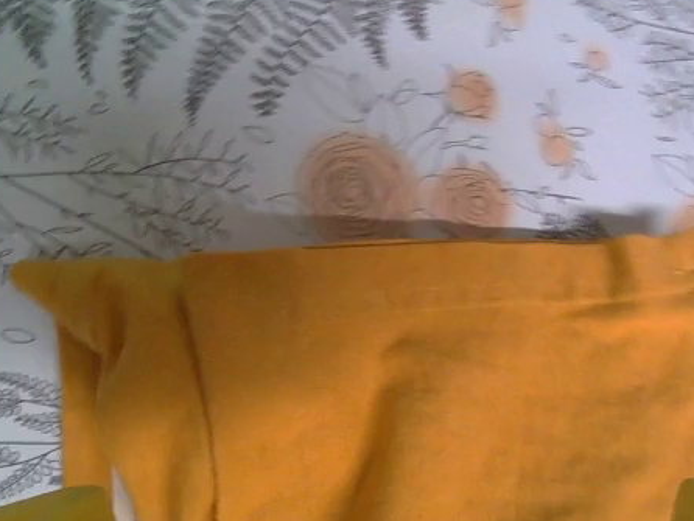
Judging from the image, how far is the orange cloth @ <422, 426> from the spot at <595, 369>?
Approx. 0.067 metres.
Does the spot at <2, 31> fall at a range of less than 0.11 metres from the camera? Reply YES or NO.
NO.
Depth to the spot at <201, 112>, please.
Approx. 0.190 metres.
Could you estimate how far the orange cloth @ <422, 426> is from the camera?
Approx. 0.174 metres.
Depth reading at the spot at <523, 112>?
Approx. 0.221 metres.
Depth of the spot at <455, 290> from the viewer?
Approx. 0.191 metres.
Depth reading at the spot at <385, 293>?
Approx. 0.183 metres.
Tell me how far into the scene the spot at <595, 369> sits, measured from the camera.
Approx. 0.198 metres.
